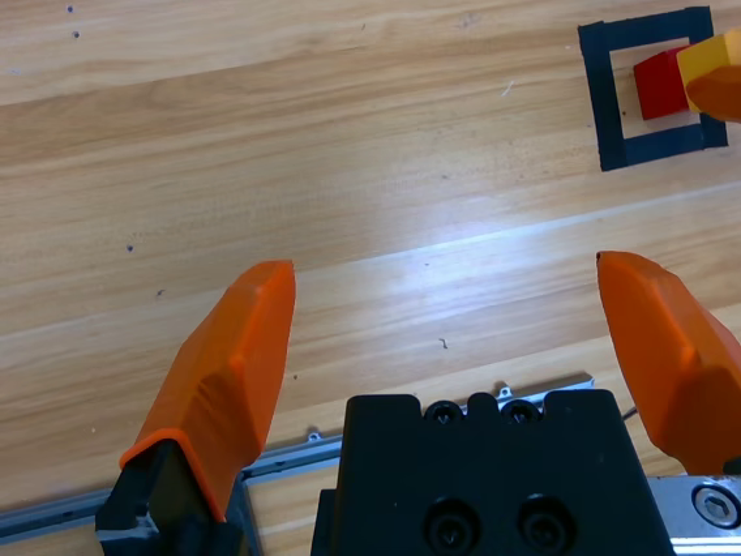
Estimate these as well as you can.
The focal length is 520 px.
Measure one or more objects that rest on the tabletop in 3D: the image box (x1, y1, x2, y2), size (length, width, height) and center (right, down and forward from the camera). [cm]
red block: [634, 46, 689, 120], [4.0, 1.2, 4.1], [19.4, -12.9, 32.2] cm

